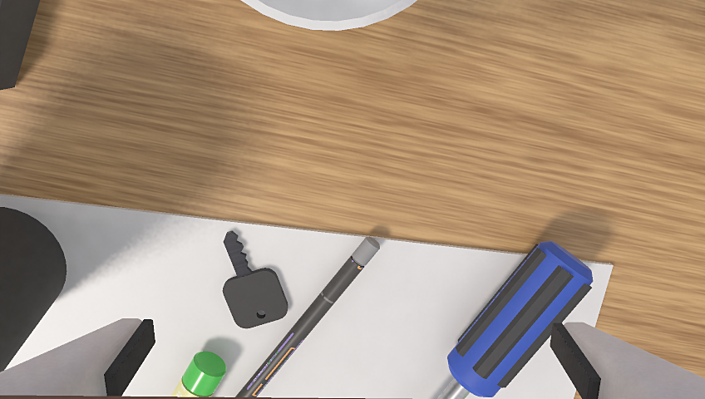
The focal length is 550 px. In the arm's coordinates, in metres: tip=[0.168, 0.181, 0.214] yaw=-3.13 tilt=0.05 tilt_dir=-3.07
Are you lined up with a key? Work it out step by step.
Key: at (252, 289)
Going straight down, the gripper lands at: (340, 188)
Offset right in the picture ≈ -0.038 m
Offset up in the picture ≈ -0.043 m
Picture right, in the arm's axes = (cos(yaw), sin(yaw)) = (cos(-3.13), sin(-3.13)) = (-1.000, -0.012)
Picture up, in the arm's axes = (-sin(yaw), cos(yaw)) = (0.012, -1.000)
Move = offset right · picture right + offset up · picture up = -0.038 · (-1.000, -0.012) + (-0.043) · (0.012, -1.000) = (0.037, 0.043) m
Target = tip + move = (0.168, 0.181) + (0.037, 0.043) = (0.205, 0.224) m
Length of the move = √(0.037² + 0.043²) = 0.057 m
Lined up (within 0.02 m)? 0.057 ≥ 0.02, so no
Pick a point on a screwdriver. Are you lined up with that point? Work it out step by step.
Screwdriver: at (517, 321)
Going straight down, the gripper lands at: (340, 188)
Offset right in the picture ≈ 0.069 m
Offset up in the picture ≈ -0.048 m
Picture right, in the arm's axes = (cos(yaw), sin(yaw)) = (cos(-3.13), sin(-3.13)) = (-1.000, -0.012)
Picture up, in the arm's axes = (-sin(yaw), cos(yaw)) = (0.012, -1.000)
Move = offset right · picture right + offset up · picture up = 0.069 · (-1.000, -0.012) + (-0.048) · (0.012, -1.000) = (-0.070, 0.047) m
Target = tip + move = (0.168, 0.181) + (-0.070, 0.047) = (0.098, 0.228) m
Length of the move = √((-0.070)² + 0.047²) = 0.084 m
Lined up (within 0.02 m)? 0.084 ≥ 0.02, so no
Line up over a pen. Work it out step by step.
Pen: at (311, 317)
Going straight down, the gripper lands at: (340, 188)
Offset right in the picture ≈ -0.014 m
Offset up in the picture ≈ -0.055 m
Picture right, in the arm's axes = (cos(yaw), sin(yaw)) = (cos(-3.13), sin(-3.13)) = (-1.000, -0.012)
Picture up, in the arm's axes = (-sin(yaw), cos(yaw)) = (0.012, -1.000)
Move = offset right · picture right + offset up · picture up = -0.014 · (-1.000, -0.012) + (-0.055) · (0.012, -1.000) = (0.013, 0.055) m
Target = tip + move = (0.168, 0.181) + (0.013, 0.055) = (0.181, 0.236) m
Length of the move = √(0.013² + 0.055²) = 0.057 m
Lined up before moving (within 0.02 m)? 0.057 ≥ 0.02, so no
